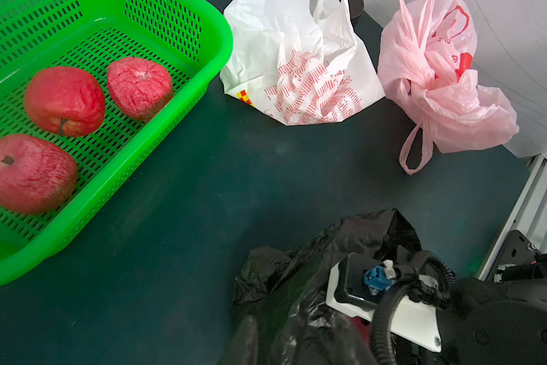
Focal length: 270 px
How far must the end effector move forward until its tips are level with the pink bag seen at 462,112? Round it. Close to 29 centimetres.
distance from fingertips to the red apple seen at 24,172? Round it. 31 centimetres.
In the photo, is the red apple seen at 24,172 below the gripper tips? No.
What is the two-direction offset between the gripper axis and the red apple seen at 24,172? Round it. It's 26 centimetres to the left and 2 centimetres down in the gripper's frame.
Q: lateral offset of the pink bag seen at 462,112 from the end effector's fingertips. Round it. 21 centimetres to the right, more or less.
